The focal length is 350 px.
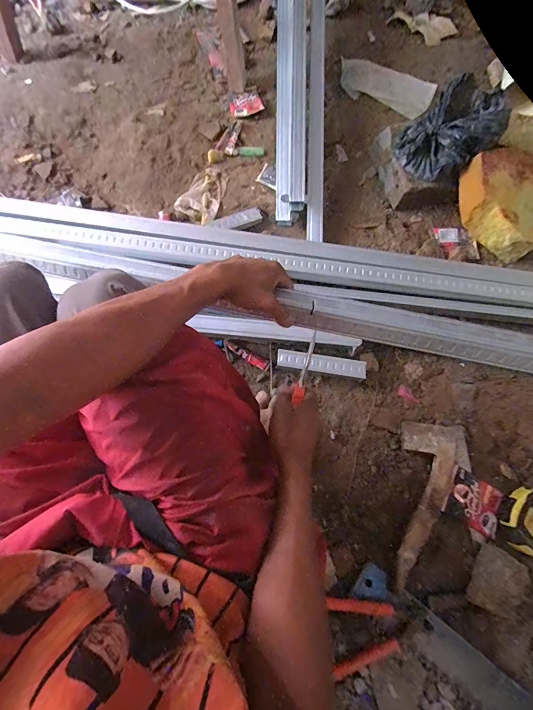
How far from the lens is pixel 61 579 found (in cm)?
25.0

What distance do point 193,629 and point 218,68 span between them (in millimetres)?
1252

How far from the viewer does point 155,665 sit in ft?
0.768

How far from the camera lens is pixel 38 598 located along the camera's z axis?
23.2 cm

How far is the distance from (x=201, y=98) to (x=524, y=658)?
4.570 ft

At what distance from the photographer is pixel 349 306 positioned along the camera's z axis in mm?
463

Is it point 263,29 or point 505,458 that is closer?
point 505,458

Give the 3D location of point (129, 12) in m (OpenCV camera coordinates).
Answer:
(-0.398, -0.994, 1.016)

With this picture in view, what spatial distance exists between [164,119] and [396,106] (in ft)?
2.058

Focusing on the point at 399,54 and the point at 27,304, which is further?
the point at 399,54

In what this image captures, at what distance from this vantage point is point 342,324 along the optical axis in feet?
1.506

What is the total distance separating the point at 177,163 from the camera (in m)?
0.877

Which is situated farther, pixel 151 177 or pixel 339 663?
pixel 151 177

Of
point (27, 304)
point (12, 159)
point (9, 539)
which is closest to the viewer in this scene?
point (9, 539)

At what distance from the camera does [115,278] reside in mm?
380

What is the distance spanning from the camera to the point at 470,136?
756 mm

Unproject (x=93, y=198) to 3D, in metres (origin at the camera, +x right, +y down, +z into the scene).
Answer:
(-0.409, -0.369, 0.828)

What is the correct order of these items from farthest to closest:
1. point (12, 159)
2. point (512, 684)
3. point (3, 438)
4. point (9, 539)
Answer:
point (12, 159) → point (512, 684) → point (9, 539) → point (3, 438)

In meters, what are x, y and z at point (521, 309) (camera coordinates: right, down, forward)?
(0.528, -0.095, 0.724)

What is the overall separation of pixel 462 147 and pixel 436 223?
6.34 inches

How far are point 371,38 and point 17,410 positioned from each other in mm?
1360

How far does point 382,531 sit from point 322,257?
0.531m

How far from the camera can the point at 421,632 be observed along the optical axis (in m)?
0.560
